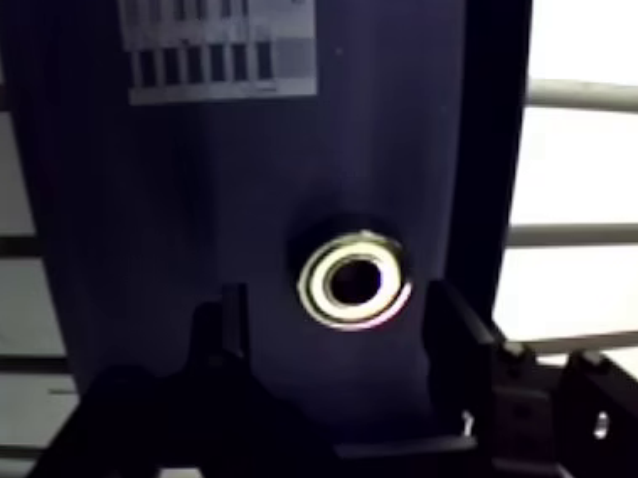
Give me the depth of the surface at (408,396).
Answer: around 22.8 cm
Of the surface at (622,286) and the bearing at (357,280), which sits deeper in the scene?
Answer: the surface at (622,286)
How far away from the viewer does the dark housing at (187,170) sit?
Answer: around 17.7 cm
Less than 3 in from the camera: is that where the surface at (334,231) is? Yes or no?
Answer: no
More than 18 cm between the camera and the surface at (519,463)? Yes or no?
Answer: no
